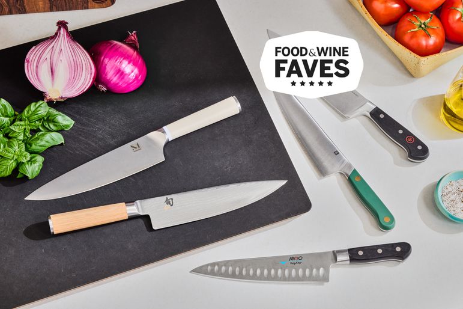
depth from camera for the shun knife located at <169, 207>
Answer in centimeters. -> 104.6 centimeters.
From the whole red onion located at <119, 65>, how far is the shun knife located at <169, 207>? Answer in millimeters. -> 233 millimeters.
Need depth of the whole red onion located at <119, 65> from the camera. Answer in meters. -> 1.115 meters.
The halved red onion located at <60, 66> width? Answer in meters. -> 0.093 meters.
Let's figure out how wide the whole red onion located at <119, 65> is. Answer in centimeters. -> 7.3 centimeters.
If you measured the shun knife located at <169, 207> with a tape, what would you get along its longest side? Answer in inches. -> 13.1 inches.
